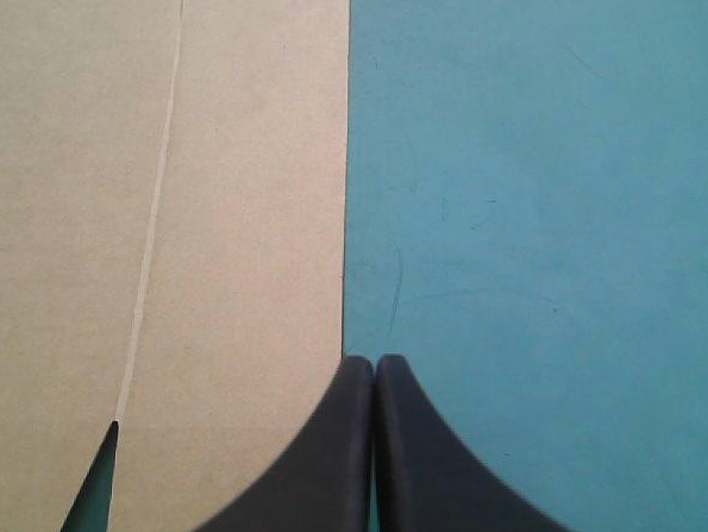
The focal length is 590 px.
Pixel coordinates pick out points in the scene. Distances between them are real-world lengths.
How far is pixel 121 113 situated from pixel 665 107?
0.990ft

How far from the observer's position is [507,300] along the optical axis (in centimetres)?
29.0

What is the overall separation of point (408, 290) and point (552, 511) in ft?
0.378

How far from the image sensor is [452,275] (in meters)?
0.295

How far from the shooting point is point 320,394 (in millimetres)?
276

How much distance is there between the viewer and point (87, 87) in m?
0.332

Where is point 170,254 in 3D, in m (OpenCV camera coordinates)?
(-0.092, -0.006, 0.299)

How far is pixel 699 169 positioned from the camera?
0.312 metres

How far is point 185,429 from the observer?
0.889 ft

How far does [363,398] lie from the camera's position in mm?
100

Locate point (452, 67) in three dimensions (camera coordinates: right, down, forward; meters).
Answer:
(0.057, -0.115, 0.335)

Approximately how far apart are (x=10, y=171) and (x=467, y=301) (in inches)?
9.77

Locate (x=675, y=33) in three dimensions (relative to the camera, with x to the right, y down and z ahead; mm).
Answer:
(188, -136, 340)

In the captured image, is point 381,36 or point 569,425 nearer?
point 569,425

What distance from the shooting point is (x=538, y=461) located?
10.47 inches

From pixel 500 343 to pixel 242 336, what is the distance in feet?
0.407

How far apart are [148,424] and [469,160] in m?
0.206

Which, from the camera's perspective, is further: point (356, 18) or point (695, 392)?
point (356, 18)

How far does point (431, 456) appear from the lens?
8.2 centimetres

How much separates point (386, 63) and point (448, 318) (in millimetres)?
154
